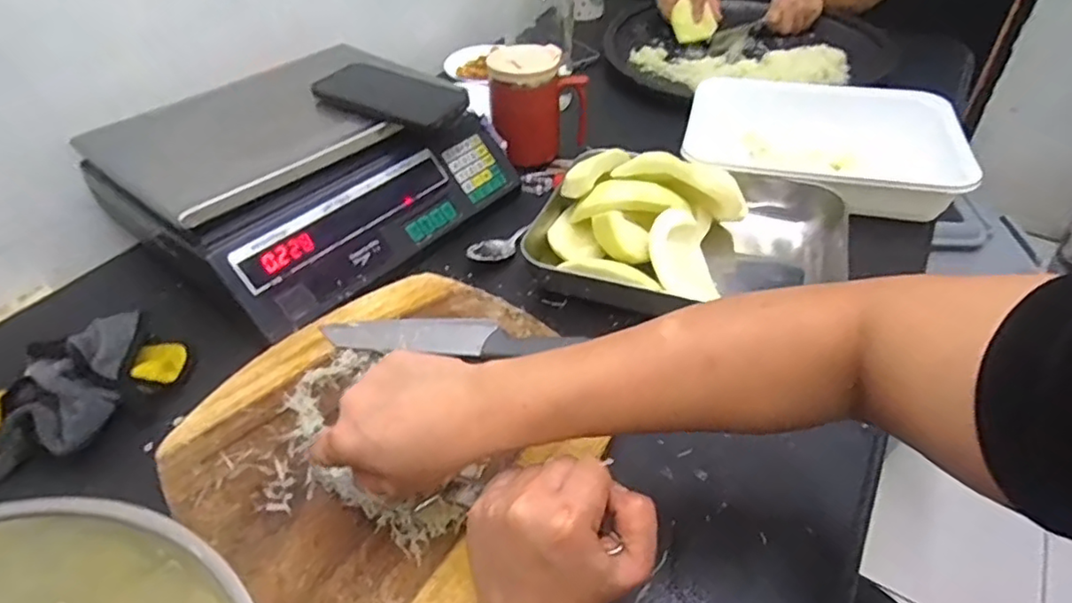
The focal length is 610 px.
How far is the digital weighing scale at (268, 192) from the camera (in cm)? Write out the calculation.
Endpoints: (157, 255), (458, 87)
Real size ~ 38.1 cm
Apparent size = sqrt((458 - 157)**2 + (255 - 87)**2) = 345 px
Depth = focal length * real size / apparent size = 610 * 38.1 / 345 = 67.4 cm
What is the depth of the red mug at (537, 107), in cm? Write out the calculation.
Endpoints: (533, 43), (533, 169)
Real size ~ 15.6 cm
Apparent size = 169 - 43 = 126 px
Depth = focal length * real size / apparent size = 610 * 15.6 / 126 = 75.5 cm
